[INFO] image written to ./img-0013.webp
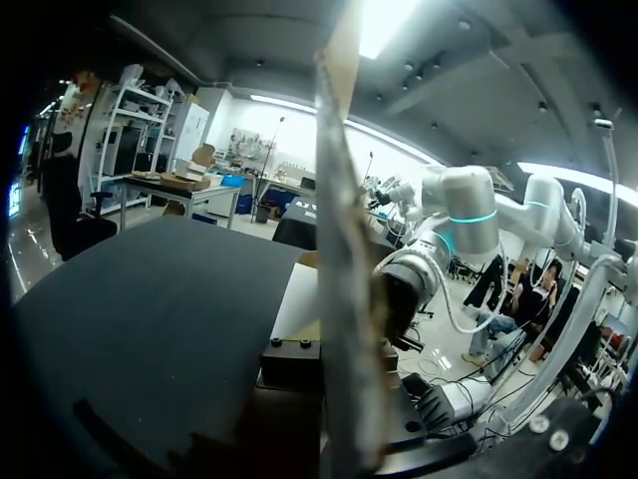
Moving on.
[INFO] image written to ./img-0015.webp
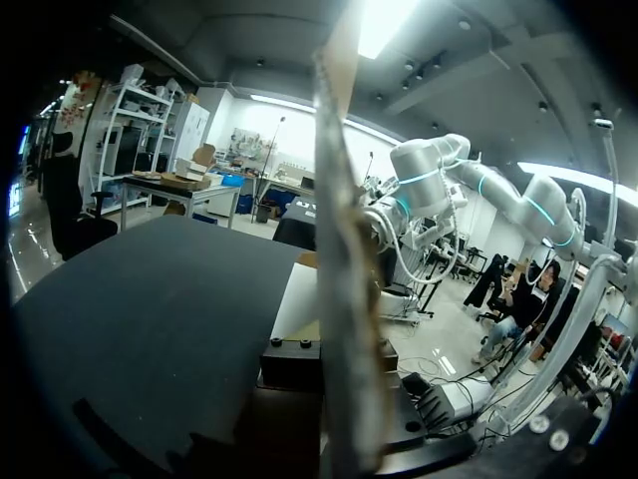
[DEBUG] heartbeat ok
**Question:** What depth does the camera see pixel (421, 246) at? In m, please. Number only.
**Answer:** 1.80

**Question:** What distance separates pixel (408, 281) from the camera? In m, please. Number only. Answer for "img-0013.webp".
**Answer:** 0.27

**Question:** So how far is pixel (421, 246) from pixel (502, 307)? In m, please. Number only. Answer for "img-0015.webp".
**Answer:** 1.87

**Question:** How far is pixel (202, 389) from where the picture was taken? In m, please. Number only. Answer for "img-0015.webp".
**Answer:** 0.17

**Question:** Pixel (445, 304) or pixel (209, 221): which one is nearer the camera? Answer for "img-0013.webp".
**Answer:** pixel (209, 221)

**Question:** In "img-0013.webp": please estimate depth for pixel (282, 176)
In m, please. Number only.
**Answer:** 4.29

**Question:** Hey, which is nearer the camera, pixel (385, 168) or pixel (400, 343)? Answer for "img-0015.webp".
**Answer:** pixel (400, 343)

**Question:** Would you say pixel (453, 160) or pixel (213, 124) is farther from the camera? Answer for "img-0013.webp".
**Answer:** pixel (453, 160)

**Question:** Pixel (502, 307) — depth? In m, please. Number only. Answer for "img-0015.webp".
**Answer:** 2.12

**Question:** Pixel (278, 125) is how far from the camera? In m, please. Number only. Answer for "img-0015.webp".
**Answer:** 4.04

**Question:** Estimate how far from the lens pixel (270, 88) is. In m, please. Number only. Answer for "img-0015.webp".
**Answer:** 3.27

